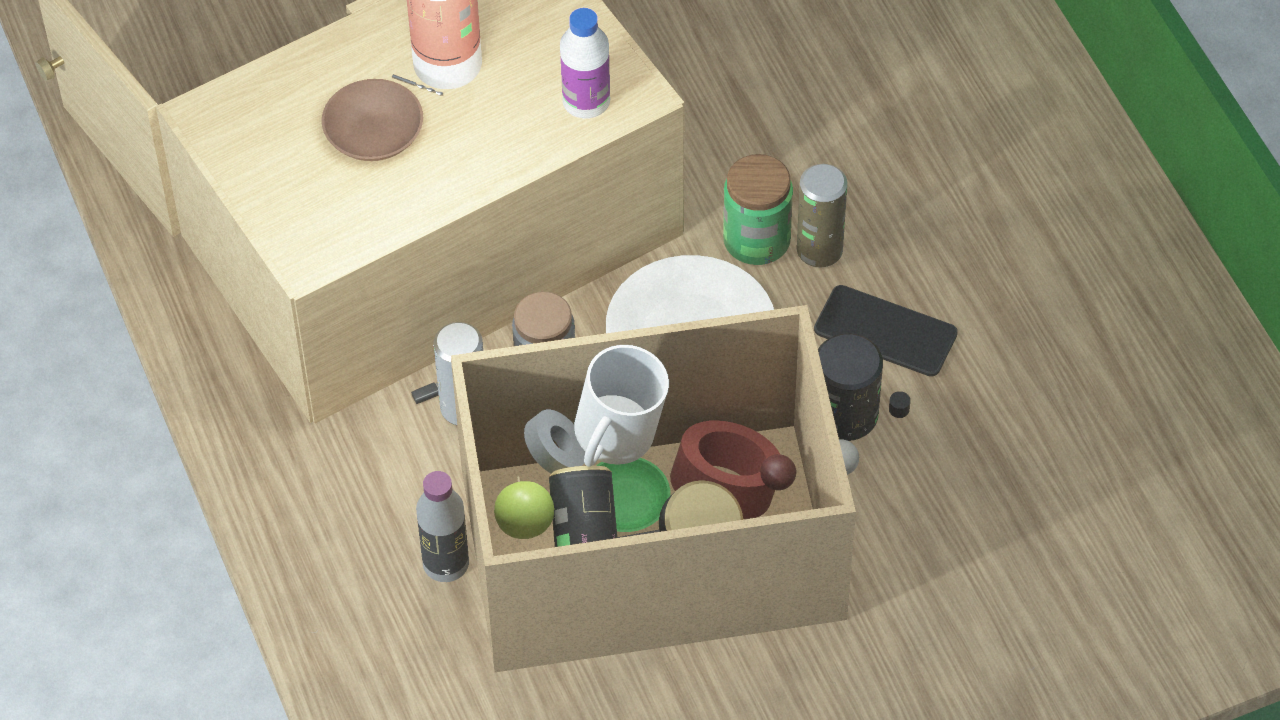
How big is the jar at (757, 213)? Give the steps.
Real size ≈ 13.0 cm
Endpoints: (756, 264), (759, 154)
Size in the image = √((759 - 756)² + (264 - 154)²) = 110 px
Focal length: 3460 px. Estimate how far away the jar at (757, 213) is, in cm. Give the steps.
Distance from the camera = focal length × real size / size in the image = 3460 × 13.0 / 110 = 408.9 cm
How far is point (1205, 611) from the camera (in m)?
3.70
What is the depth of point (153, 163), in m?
3.89
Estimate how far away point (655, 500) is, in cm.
377.1
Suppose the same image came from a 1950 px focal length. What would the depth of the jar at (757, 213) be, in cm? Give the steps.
Distance from the camera = focal length × real size / size in the image = 1950 × 13.0 / 110 = 230.5 cm
